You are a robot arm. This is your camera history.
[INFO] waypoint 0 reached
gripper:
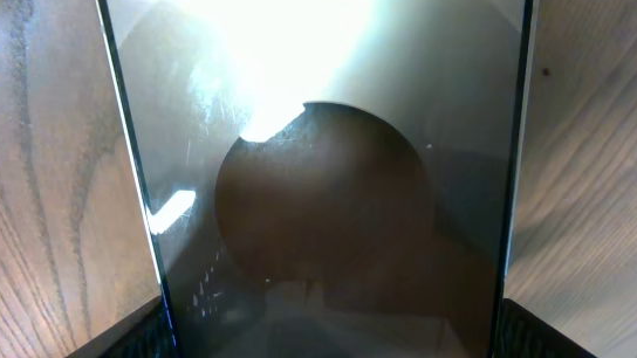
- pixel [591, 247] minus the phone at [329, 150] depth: 20 centimeters
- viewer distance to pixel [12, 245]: 20 centimeters
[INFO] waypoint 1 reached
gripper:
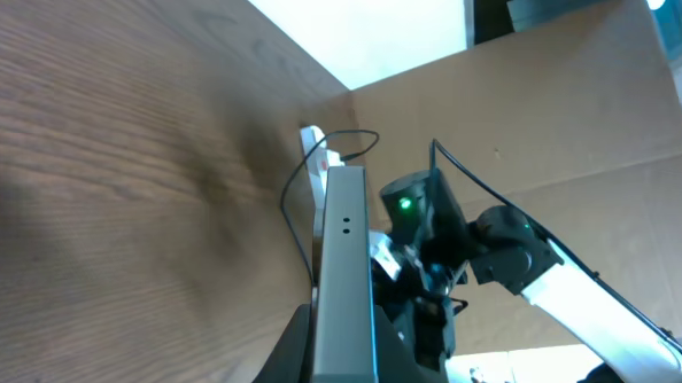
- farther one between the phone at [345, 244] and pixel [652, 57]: pixel [652, 57]
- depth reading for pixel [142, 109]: 37 centimeters
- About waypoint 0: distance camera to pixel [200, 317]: 9 centimeters
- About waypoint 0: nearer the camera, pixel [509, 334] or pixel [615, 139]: pixel [509, 334]
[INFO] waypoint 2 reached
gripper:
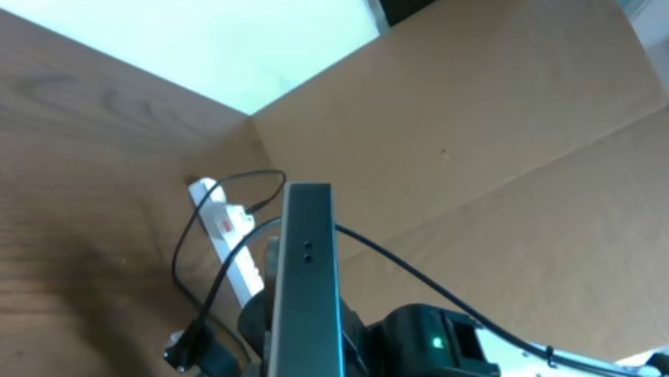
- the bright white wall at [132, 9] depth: 65 centimeters
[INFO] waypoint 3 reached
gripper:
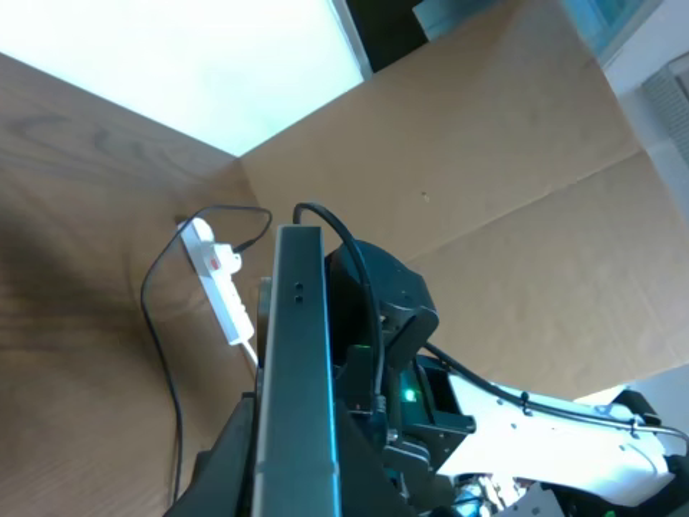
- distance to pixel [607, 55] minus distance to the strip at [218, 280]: 187 centimeters
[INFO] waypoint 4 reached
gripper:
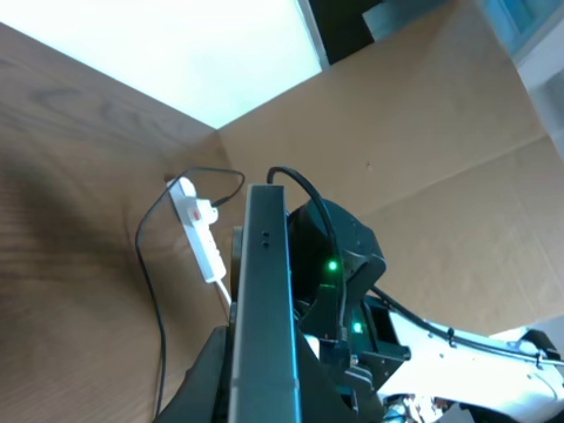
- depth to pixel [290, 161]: 108 centimeters
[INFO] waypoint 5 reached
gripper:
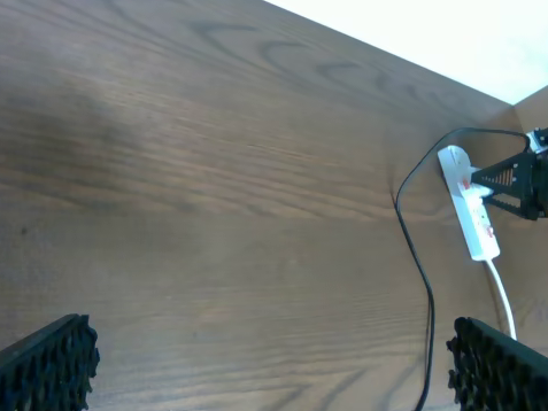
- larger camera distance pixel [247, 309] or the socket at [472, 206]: the socket at [472, 206]
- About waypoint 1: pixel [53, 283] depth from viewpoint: 26 centimeters
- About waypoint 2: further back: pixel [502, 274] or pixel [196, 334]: pixel [502, 274]
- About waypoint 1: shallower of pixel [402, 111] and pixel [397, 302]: pixel [397, 302]
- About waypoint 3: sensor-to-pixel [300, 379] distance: 8 centimeters
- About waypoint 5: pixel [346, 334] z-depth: 43 centimeters
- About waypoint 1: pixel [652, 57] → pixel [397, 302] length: 97 centimeters
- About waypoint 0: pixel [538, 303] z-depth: 31 centimeters
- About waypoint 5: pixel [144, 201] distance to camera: 36 centimeters
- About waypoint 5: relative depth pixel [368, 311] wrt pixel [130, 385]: 16 centimeters
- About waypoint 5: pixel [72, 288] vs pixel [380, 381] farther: pixel [380, 381]
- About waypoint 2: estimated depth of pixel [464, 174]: 102 centimeters
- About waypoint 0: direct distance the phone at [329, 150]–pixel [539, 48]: 15 centimeters
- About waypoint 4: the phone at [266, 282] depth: 9 centimeters
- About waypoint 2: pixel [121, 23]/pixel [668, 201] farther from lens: pixel [668, 201]
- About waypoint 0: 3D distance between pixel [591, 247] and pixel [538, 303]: 7 centimeters
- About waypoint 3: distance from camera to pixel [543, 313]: 99 centimeters
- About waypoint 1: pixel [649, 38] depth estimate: 86 centimeters
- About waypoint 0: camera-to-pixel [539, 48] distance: 17 centimeters
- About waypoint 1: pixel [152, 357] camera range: 32 centimeters
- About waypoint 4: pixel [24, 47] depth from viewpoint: 50 centimeters
